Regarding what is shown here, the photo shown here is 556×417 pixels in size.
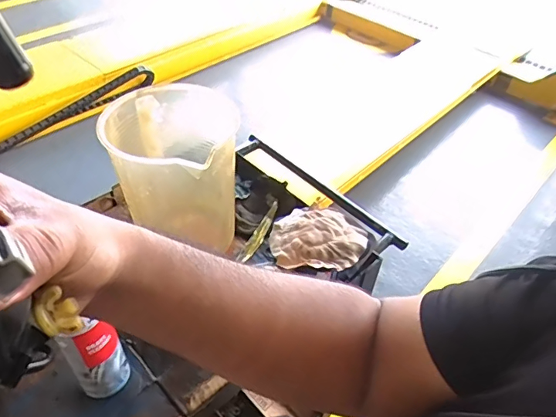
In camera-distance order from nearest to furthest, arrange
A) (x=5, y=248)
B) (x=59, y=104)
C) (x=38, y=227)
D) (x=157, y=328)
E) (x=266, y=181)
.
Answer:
(x=5, y=248) < (x=38, y=227) < (x=157, y=328) < (x=266, y=181) < (x=59, y=104)

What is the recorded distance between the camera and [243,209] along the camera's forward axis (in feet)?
2.921

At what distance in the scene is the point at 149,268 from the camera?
25.9cm

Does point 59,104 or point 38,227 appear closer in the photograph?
point 38,227

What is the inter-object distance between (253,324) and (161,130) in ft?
1.861

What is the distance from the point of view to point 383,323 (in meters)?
0.351

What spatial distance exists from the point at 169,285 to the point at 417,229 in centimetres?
197.5

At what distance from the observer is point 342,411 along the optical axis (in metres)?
0.362

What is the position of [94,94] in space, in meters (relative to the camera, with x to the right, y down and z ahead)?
(-1.026, -0.638, 2.568)

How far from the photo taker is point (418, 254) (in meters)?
1.987

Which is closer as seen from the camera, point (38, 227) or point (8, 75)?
point (8, 75)

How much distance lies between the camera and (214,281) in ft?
0.931

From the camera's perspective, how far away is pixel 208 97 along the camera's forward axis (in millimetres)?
716

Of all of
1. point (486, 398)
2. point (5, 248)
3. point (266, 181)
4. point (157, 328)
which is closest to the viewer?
point (5, 248)

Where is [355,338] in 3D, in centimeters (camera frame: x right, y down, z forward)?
(5.7, 9.5, 33.2)

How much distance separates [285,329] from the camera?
307mm

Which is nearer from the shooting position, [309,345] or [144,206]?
[309,345]

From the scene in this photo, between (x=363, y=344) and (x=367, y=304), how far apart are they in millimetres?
37

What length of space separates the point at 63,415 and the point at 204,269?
46.9 cm

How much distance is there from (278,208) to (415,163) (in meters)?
1.840

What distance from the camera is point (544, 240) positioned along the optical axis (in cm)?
238.7

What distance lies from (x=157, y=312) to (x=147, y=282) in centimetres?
2.3

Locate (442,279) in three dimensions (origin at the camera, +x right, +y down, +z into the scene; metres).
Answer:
(0.777, 0.338, 2.137)
